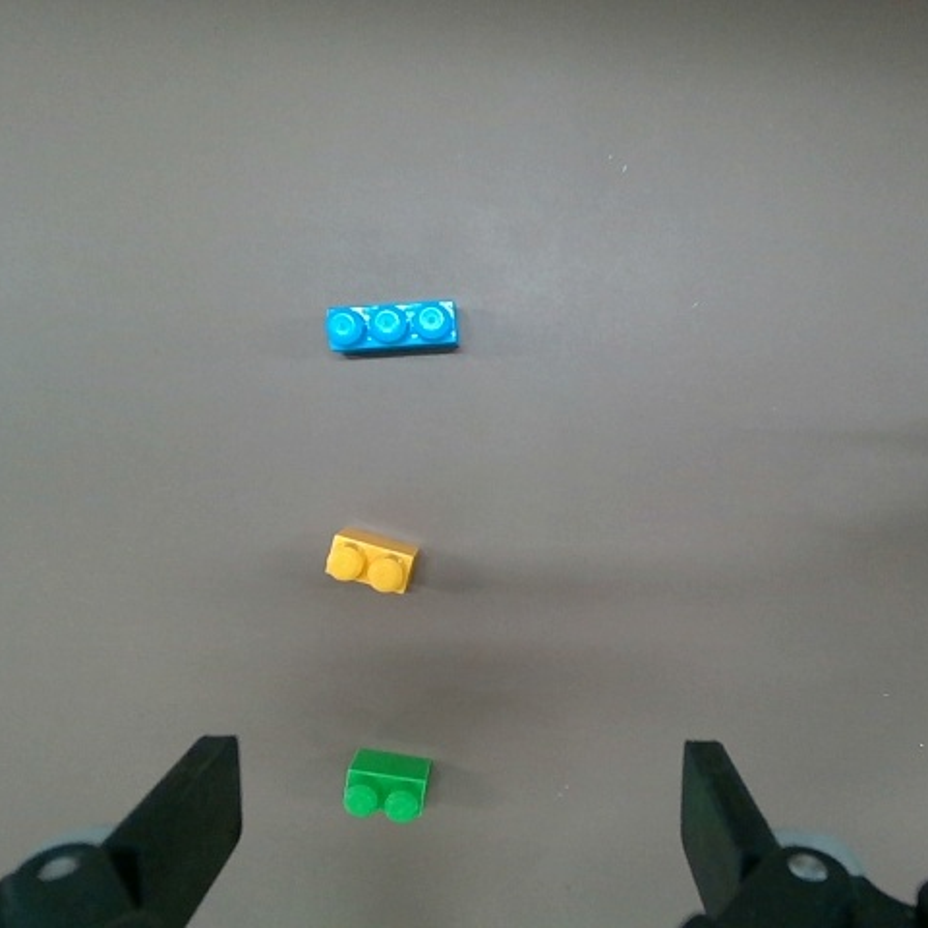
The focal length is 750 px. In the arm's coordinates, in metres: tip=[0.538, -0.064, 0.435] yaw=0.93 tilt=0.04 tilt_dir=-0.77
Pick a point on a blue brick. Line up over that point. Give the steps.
Blue brick: at (383, 327)
Spot straight below the gripper: (502, 480)
Error right in the picture ~ -0.082 m
Error up in the picture ~ 0.120 m
Picture right, in the arm's axes = (cos(yaw), sin(yaw)) = (cos(0.93), sin(0.93)) = (0.598, 0.802)
Picture up, in the arm's axes = (-sin(yaw), cos(yaw)) = (-0.802, 0.598)
Move = error right * picture right + error up * picture up = -0.082 * (0.598, 0.802) + 0.120 * (-0.802, 0.598) = (-0.145, 0.006) m
New position = tip + move = (0.538, -0.064) + (-0.145, 0.006) = (0.393, -0.058) m
Length of the move = sqrt((-0.145)**2 + 0.006**2) = 0.145 m
Already lined up (within 0.02 m)? 0.145 >= 0.02, so no
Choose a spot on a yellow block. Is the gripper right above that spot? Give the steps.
Yellow block: at (372, 559)
Spot straight below the gripper: (502, 480)
Error right in the picture ~ -0.099 m
Error up in the picture ~ -0.053 m
Picture right, in the arm's axes = (cos(yaw), sin(yaw)) = (cos(0.93), sin(0.93)) = (0.598, 0.802)
Picture up, in the arm's axes = (-sin(yaw), cos(yaw)) = (-0.802, 0.598)
Move = error right * picture right + error up * picture up = -0.099 * (0.598, 0.802) + (-0.053) * (-0.802, 0.598) = (-0.017, -0.111) m
New position = tip + move = (0.538, -0.064) + (-0.017, -0.111) = (0.521, -0.175) m
Length of the move = sqrt((-0.017)**2 + (-0.111)**2) = 0.112 m
Lined up (within 0.02 m)? 0.112 >= 0.02, so no
